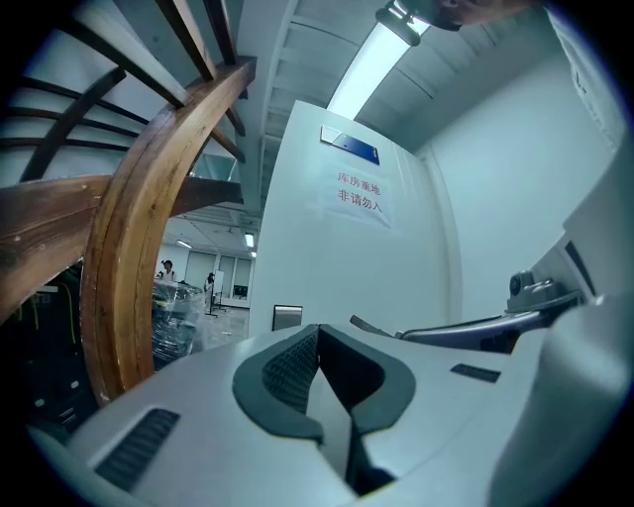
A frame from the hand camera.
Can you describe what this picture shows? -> A gripper points towards a pale door with a red-lettered paper sign and a blue plate, beside a curved wooden structure, with a large room and people in the background.
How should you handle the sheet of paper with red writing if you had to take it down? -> Peel it gently from the edges
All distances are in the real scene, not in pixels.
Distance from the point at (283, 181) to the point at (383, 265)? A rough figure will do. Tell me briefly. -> 423 mm
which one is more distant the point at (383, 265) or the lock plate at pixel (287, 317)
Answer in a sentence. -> The point at (383, 265) is the farther one.
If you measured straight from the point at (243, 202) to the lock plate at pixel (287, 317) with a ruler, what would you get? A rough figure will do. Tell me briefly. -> Just about 2198 mm.
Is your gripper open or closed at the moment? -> Partly open
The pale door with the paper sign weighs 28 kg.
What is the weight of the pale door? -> 28 kg
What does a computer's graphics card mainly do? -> It processes and renders images for display on a screen.
